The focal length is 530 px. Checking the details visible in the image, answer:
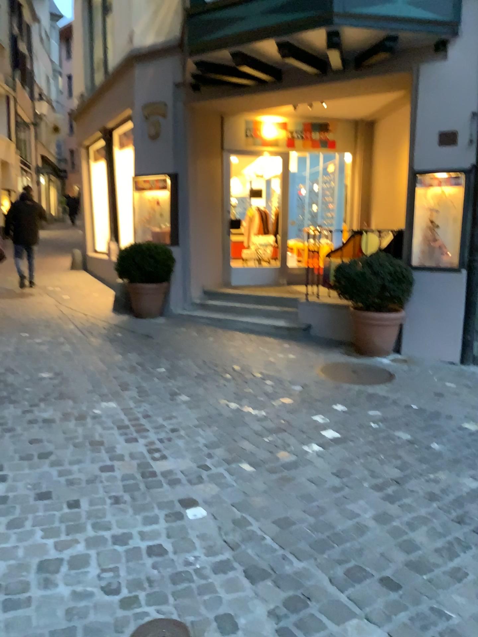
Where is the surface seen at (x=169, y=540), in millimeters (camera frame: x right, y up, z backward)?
(-287, -954, -2195)

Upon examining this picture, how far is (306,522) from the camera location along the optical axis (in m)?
2.36

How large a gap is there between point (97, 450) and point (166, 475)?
51 cm

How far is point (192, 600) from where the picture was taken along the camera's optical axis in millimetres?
1862

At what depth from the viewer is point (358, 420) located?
3.64 metres

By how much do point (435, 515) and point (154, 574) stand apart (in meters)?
1.34

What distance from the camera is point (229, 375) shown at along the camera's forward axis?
4516 mm

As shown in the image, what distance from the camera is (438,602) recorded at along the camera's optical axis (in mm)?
1889

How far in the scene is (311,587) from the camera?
194 cm

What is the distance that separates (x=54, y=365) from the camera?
4.62 m

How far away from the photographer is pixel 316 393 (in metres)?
4.18

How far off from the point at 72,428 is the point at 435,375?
10.4 feet

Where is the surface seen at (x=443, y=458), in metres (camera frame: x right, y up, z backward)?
(1.21, -0.86, -3.09)

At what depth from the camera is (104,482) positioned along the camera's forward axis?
105 inches

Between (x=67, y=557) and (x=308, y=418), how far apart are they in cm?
198

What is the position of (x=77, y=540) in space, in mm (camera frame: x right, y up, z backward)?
(-663, -943, -2168)

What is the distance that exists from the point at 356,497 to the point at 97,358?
3.02 m
